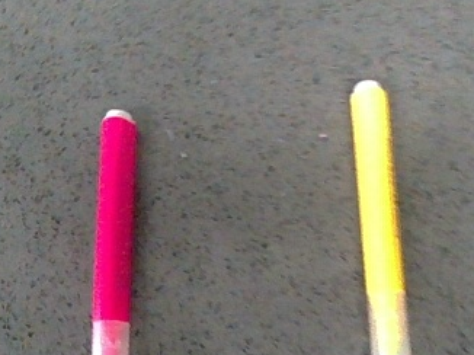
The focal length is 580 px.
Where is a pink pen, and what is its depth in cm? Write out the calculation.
Location: (118, 130)
Edges: (94, 259), (130, 260)
Size in pixels = √((130 - 94)² + (260 - 259)²) = 36 px
Actual size ≈ 1.5 cm
Depth = focal length · actual size / size in pixels = 580 · 1.5 / 36 = 24.2 cm
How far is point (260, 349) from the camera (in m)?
0.242
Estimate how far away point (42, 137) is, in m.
0.273
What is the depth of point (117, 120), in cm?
25.8
